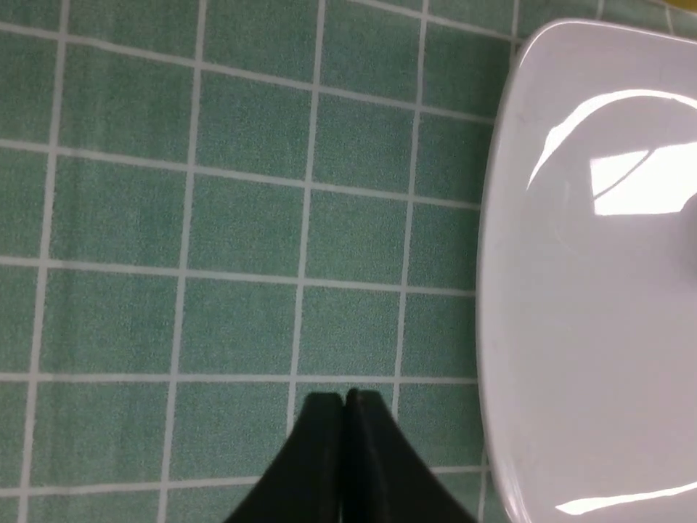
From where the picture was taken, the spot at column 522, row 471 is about 30 centimeters away.
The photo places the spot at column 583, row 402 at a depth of 32 centimeters.
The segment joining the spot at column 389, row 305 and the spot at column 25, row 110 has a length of 16 centimeters.
